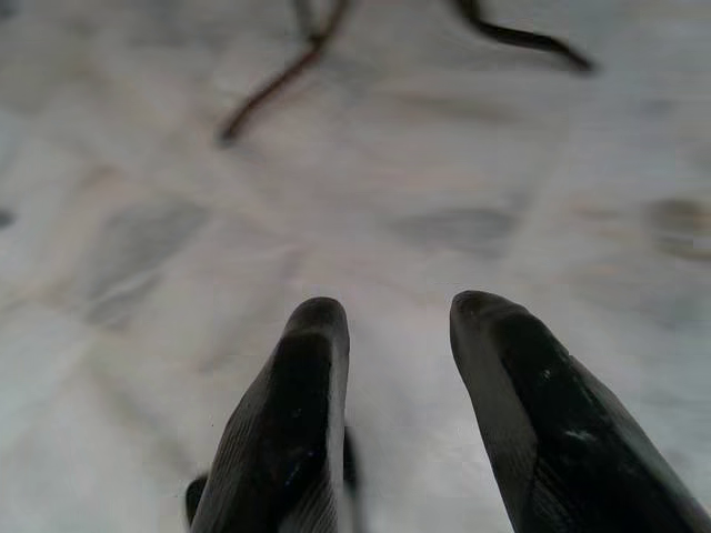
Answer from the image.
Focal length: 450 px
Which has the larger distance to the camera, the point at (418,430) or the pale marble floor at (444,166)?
pale marble floor at (444,166)

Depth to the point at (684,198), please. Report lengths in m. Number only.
0.772

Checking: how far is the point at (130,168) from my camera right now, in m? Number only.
0.821

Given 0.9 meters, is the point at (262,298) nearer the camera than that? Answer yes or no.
yes

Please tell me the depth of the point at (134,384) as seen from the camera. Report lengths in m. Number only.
0.736

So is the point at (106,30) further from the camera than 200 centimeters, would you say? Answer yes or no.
no

